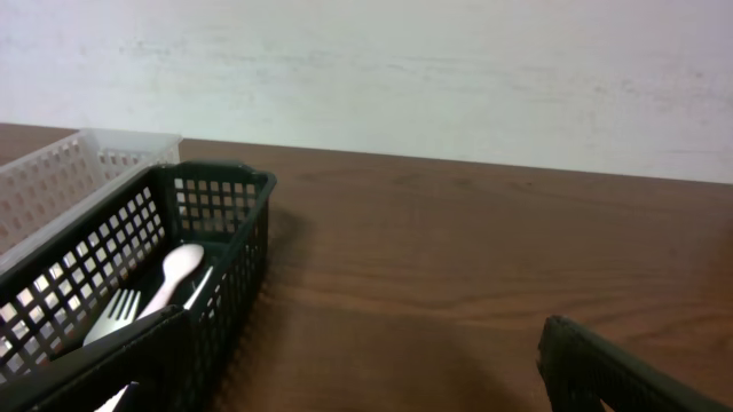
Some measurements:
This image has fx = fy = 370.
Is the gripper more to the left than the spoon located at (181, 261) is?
no
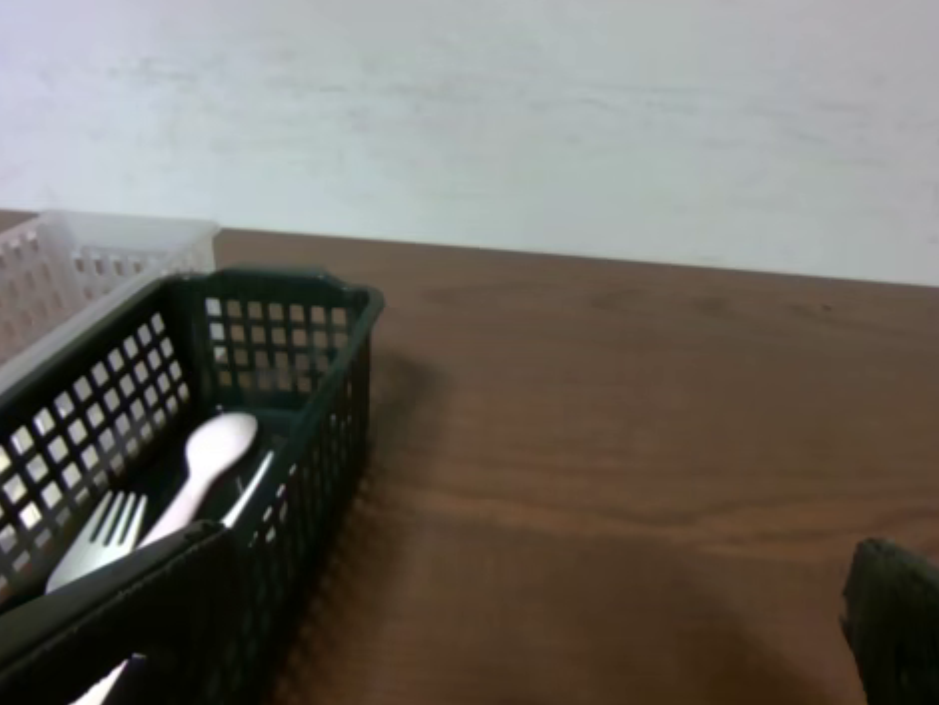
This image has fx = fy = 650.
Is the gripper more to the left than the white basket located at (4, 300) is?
no
